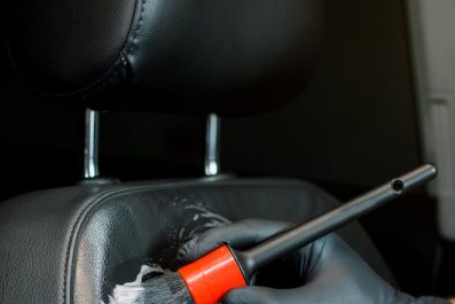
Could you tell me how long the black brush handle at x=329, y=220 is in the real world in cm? 13.8
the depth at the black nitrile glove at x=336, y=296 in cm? 76.6
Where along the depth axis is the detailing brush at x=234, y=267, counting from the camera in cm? 68.3
